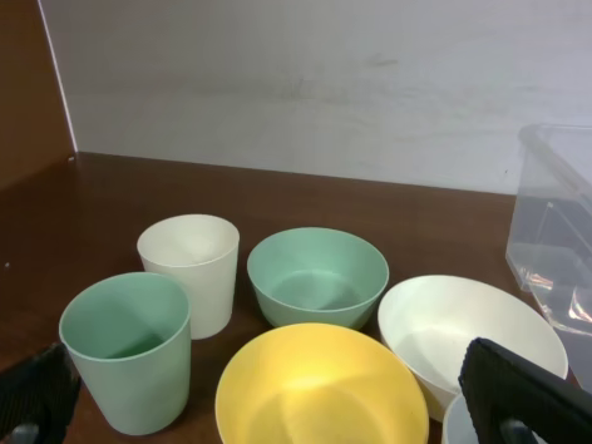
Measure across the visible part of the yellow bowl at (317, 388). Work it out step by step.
Actual size: about 11.9 cm
Opposite edges: (218, 383), (417, 383)
Size in the image = 417 - 218 = 199 px
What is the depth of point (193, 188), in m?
0.599
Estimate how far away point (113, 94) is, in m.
0.667
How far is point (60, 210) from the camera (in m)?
0.541
